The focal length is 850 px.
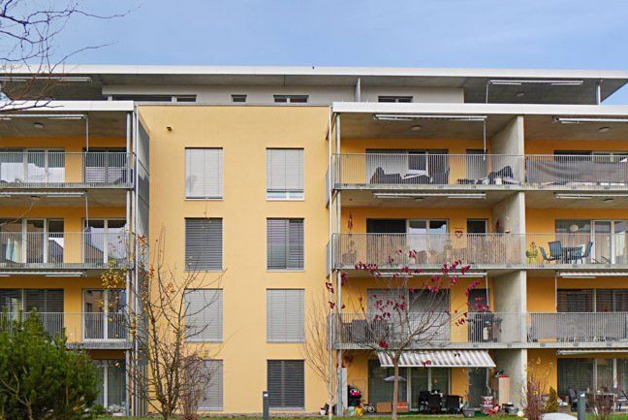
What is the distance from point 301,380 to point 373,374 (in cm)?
248

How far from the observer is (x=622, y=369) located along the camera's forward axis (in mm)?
29913

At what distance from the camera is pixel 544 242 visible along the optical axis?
98.4 feet

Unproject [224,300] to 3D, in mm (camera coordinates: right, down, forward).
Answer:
(-3123, 3144, 29625)

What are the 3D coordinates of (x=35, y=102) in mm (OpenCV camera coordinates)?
(-2084, -805, 6395)

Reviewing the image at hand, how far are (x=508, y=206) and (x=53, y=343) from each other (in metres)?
16.9

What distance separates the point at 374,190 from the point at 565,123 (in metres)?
7.05

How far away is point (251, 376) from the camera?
29199mm

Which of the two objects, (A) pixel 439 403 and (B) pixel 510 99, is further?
(B) pixel 510 99

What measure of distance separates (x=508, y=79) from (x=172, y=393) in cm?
1916

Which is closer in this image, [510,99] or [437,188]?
[437,188]

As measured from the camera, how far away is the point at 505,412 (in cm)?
2734

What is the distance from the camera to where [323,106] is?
30.5 m

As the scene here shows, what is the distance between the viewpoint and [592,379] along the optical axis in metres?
29.7

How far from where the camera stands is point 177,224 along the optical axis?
30.0 meters

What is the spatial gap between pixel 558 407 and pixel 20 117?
62.5 ft

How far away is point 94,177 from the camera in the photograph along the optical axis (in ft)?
92.3

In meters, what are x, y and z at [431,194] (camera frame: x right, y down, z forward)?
(3.94, -0.52, 28.32)

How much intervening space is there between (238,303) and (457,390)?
8177 millimetres

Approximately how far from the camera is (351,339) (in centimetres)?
2735
